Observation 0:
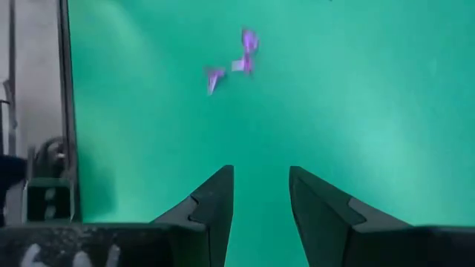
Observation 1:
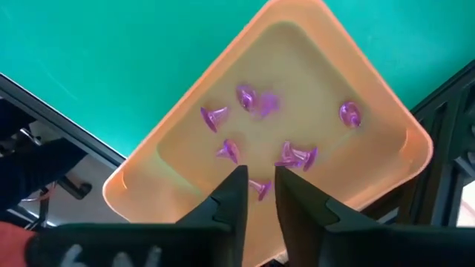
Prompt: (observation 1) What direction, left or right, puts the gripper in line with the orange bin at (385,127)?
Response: right

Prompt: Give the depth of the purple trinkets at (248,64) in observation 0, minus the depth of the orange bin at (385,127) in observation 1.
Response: 59 mm

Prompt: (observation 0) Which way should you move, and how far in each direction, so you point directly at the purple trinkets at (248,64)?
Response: left: 2 mm, then up: 37 mm

